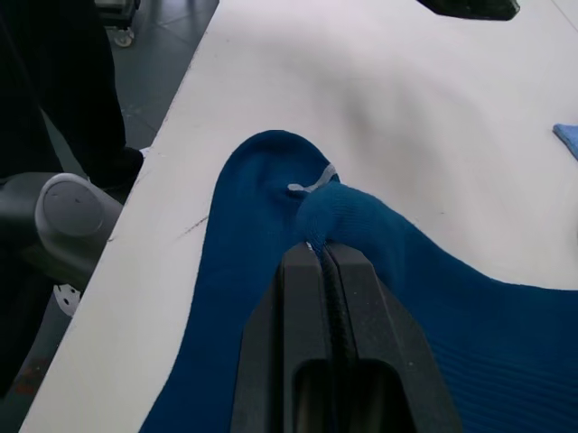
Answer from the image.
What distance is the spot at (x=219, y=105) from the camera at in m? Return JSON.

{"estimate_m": 0.244}

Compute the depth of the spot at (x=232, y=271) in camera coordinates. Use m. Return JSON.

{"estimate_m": 0.170}

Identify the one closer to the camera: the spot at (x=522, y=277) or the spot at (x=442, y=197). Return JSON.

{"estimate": "spot at (x=522, y=277)"}

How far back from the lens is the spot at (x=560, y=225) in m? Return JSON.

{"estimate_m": 0.210}

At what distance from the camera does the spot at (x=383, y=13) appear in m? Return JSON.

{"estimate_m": 0.345}

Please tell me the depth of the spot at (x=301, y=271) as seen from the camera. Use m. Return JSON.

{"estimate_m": 0.074}

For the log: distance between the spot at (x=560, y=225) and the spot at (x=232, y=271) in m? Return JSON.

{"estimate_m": 0.196}

